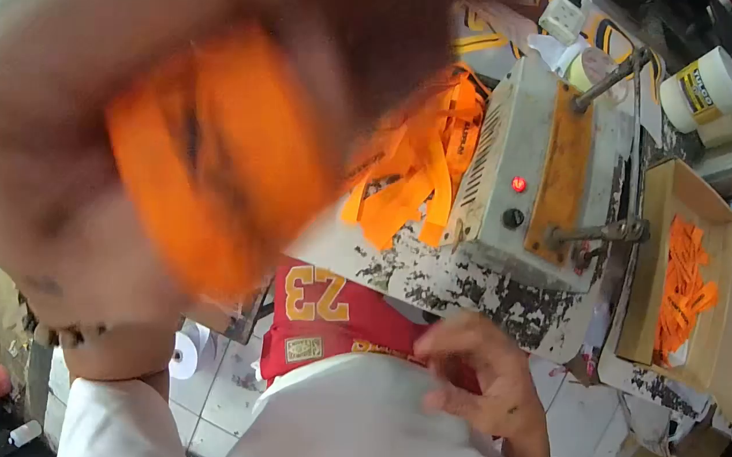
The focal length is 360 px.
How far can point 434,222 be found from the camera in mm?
373

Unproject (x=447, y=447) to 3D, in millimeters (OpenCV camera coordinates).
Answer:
(76, 181, 255)

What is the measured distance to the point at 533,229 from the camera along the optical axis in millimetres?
248

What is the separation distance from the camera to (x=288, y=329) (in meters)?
0.524

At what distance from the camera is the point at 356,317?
531 millimetres

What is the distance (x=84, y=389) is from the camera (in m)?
0.172

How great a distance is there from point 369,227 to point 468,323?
0.485 feet

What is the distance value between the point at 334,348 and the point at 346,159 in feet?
0.946

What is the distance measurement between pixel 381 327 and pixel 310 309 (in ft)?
0.369

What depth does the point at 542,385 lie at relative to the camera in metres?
1.188

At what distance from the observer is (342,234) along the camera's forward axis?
1.204ft

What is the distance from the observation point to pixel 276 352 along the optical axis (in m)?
0.513

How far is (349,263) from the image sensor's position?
36.6 centimetres

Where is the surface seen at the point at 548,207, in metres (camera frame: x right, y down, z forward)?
(0.142, -0.020, 0.250)

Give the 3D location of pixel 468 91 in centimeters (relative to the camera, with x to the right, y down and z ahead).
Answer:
(10.8, -14.3, 33.9)
